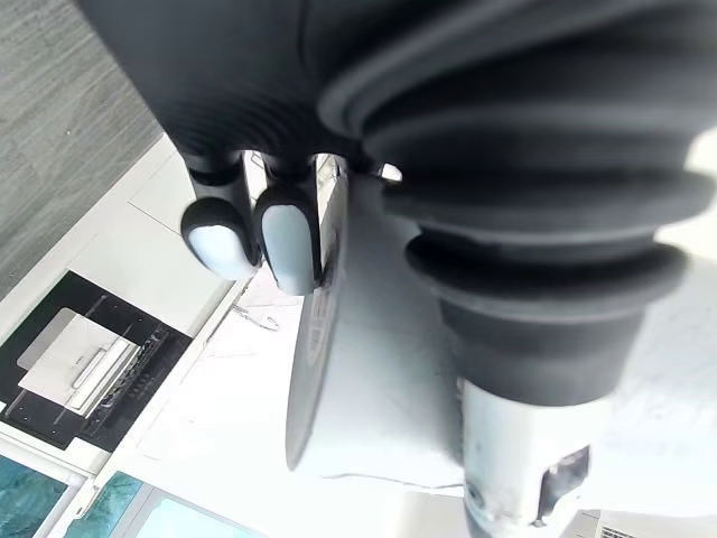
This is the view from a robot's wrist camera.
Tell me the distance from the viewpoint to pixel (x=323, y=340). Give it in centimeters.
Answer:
~9.6 cm.
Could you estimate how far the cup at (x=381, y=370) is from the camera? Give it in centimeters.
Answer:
~8.8 cm.
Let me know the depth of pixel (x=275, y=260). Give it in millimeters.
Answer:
~106 mm.
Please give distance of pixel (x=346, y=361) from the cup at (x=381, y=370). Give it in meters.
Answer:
~0.009 m.
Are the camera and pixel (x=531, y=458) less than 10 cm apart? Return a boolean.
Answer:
True
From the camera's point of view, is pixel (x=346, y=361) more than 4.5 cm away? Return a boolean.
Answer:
True
